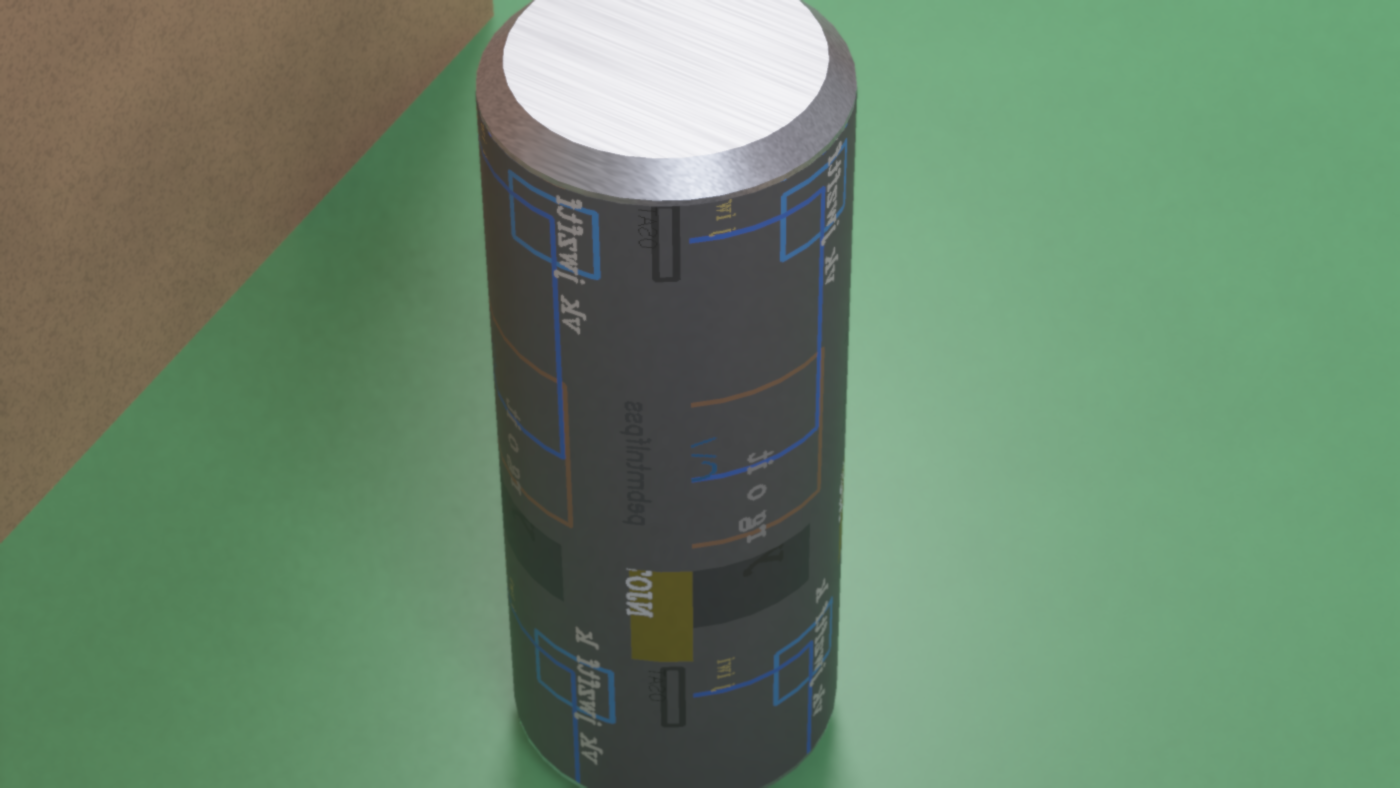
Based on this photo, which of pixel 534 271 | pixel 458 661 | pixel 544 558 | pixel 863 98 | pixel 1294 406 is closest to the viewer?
pixel 534 271

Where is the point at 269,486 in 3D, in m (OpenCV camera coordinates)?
(-0.076, 0.016, 0.591)

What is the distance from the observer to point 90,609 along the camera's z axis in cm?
56.9

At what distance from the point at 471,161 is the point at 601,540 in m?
0.181

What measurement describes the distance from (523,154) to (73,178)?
0.459 feet

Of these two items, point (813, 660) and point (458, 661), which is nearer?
point (813, 660)

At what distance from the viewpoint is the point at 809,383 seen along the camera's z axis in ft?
1.576

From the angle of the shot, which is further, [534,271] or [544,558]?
[544,558]

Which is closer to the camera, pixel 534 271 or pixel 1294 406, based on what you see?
pixel 534 271

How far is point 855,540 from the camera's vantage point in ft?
1.904

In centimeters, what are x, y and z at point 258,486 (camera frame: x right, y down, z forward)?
(-7.8, 1.6, 59.1)

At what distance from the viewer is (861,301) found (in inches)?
24.64

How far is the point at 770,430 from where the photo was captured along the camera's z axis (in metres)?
0.480

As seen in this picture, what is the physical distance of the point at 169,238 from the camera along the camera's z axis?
600mm

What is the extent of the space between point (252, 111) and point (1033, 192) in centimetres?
15.2

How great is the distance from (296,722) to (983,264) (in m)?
0.166

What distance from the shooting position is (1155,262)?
2.079 feet

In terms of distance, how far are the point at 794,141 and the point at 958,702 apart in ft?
0.448

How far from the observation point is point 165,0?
573 mm

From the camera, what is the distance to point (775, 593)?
50.4 cm

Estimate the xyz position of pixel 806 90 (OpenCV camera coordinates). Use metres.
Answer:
(0.015, -0.041, 0.456)

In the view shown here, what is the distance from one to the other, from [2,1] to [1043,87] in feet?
0.755

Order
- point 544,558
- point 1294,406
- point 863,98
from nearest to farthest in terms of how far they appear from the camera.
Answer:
1. point 544,558
2. point 1294,406
3. point 863,98
